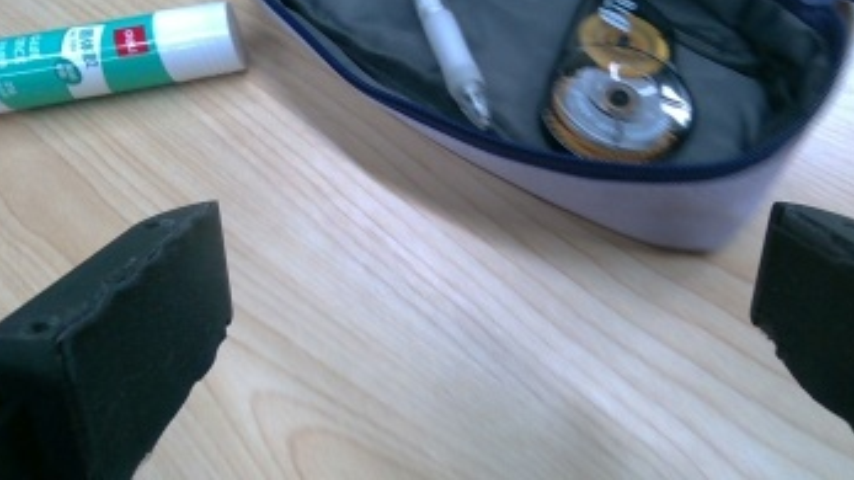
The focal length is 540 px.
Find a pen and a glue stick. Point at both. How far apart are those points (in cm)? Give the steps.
Pen: pixel (436, 11), depth ~ 19.4 cm
Glue stick: pixel (89, 57), depth ~ 18.3 cm
Difference across the image ~ 12.1 cm
Depth difference = 19.4 - 18.3 = 1.1 cm
Total distance = sqrt(difference across the image**2 + depth difference**2) = sqrt(12.1**2 + 1.1**2) = 12.1 cm
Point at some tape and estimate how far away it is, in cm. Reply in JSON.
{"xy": [621, 94], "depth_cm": 16.9}
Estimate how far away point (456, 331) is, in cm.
15.2
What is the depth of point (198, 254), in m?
0.077
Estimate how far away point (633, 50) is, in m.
0.180
